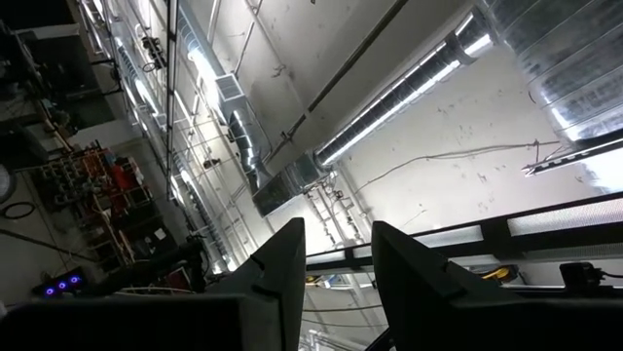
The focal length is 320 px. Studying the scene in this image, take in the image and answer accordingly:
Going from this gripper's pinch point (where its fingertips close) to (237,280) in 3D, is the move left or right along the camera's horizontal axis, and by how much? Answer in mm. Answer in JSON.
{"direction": "left", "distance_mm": 26}

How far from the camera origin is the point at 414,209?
245.1 centimetres

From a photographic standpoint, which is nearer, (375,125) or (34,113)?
(375,125)

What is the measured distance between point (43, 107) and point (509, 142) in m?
4.18

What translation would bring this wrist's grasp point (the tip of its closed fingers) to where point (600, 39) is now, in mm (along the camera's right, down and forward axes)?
(920, -470, 908)

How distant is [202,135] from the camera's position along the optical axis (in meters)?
4.61

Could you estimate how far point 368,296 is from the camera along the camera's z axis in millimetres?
3211

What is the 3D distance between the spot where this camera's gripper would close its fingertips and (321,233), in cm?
323.8

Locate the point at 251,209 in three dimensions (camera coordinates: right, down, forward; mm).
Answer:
(-890, 437, 4494)

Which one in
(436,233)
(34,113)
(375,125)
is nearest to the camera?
(436,233)

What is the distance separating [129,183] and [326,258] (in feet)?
10.62

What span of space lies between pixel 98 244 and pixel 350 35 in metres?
3.87

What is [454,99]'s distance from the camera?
1909 mm

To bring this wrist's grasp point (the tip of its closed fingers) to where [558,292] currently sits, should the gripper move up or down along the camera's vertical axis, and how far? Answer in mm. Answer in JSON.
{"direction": "down", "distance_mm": 213}

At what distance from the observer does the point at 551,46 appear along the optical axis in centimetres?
112.1

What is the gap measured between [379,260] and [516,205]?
6.928ft

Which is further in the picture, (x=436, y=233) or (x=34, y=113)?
(x=34, y=113)

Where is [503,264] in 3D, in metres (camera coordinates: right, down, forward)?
(0.771, 0.351, 1.273)

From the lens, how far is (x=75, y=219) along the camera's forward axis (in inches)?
148.71

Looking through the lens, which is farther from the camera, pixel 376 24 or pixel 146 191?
pixel 146 191

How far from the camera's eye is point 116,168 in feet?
13.62

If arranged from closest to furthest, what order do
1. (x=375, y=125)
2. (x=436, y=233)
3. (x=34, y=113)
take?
1. (x=436, y=233)
2. (x=375, y=125)
3. (x=34, y=113)

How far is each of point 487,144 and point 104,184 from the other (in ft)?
14.18

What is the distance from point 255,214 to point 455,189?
2.94 metres

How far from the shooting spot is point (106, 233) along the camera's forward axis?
399.4 centimetres

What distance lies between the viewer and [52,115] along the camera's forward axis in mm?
3293

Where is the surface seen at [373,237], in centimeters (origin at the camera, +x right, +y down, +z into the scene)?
(1.9, 1.9, 10.1)
